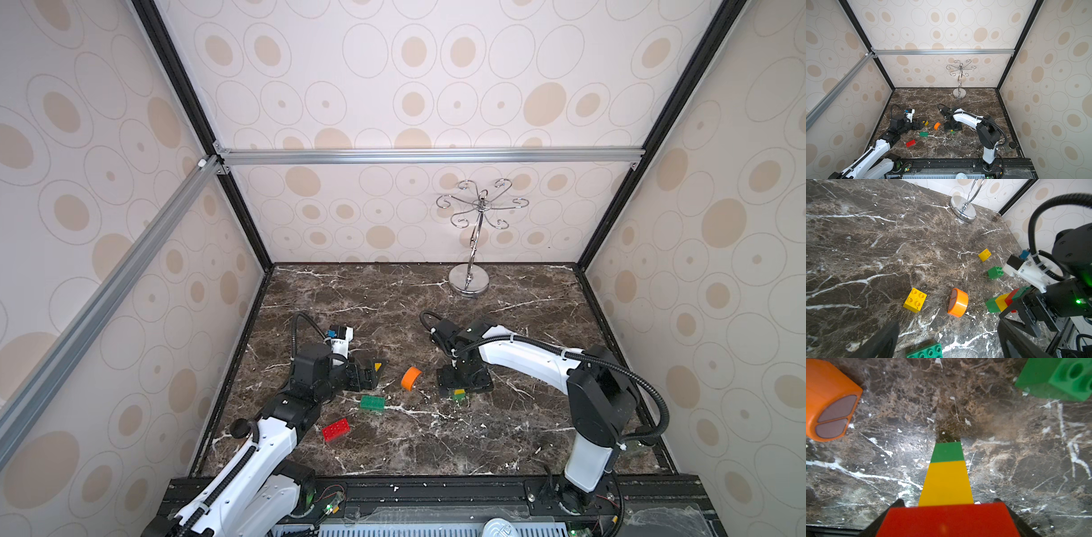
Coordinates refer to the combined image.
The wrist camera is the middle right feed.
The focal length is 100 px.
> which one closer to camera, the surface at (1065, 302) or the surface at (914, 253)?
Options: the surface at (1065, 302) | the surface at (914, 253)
the surface at (1065, 302)
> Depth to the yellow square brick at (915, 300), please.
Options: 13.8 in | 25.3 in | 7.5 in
7.5 in
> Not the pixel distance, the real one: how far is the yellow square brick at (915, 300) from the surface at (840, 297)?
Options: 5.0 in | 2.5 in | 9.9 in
5.0 in
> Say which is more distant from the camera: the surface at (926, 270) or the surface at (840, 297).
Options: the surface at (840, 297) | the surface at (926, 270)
the surface at (926, 270)
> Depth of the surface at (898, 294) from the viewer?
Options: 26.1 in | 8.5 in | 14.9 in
8.5 in
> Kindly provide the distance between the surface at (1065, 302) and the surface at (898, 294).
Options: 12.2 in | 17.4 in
12.2 in
